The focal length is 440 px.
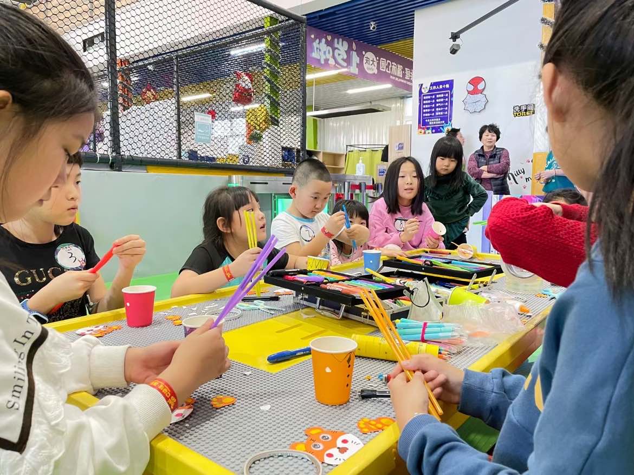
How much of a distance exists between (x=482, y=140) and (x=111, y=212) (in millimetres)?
3482

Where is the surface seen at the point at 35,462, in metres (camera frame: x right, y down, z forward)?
(-0.30, 0.24, 0.46)

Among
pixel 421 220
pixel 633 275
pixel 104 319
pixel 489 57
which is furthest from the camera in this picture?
pixel 489 57

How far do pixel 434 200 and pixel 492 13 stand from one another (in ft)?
6.35

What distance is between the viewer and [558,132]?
473mm

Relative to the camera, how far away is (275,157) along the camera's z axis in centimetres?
289

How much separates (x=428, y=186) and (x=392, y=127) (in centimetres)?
251

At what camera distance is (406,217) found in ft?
8.69

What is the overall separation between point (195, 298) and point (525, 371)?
980 mm

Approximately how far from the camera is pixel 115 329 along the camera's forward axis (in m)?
1.00

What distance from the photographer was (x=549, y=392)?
0.43 m

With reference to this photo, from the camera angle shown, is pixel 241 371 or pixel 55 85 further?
pixel 241 371

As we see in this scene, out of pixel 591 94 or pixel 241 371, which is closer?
pixel 591 94

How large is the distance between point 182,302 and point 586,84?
3.53 feet

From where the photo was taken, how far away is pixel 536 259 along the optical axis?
0.85m

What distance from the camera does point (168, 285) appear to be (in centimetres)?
232

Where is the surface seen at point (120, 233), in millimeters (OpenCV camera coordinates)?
(-1002, -18, 2227)

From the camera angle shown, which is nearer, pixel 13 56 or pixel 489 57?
pixel 13 56

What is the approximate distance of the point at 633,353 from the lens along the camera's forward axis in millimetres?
352

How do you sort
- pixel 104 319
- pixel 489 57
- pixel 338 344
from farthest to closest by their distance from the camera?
pixel 489 57
pixel 104 319
pixel 338 344

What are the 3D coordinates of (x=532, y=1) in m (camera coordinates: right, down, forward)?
(1.99, -2.17, 4.03)

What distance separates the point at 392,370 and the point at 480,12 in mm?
4663

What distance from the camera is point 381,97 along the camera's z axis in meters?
9.47
